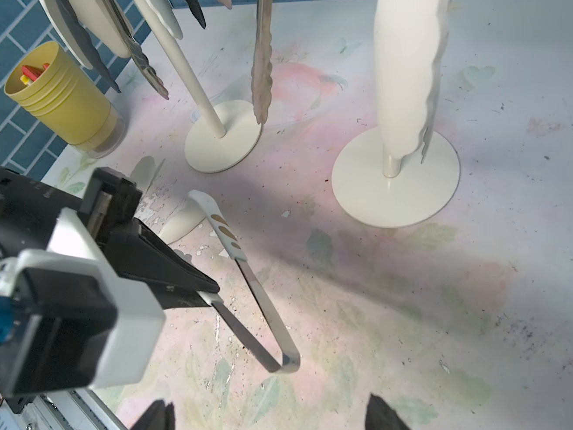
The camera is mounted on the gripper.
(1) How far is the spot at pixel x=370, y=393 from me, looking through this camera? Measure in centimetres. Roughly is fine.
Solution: Depth: 28 cm.
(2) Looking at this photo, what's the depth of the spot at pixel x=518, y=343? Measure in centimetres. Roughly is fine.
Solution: I'd say 27 cm.
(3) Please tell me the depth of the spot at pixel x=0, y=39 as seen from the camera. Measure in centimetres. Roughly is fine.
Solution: Approximately 55 cm.
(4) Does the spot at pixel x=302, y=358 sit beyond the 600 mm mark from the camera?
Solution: no
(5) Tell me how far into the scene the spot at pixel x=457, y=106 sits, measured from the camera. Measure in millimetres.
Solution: The spot at pixel x=457, y=106 sits about 402 mm away.
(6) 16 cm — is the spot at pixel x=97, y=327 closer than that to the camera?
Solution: yes
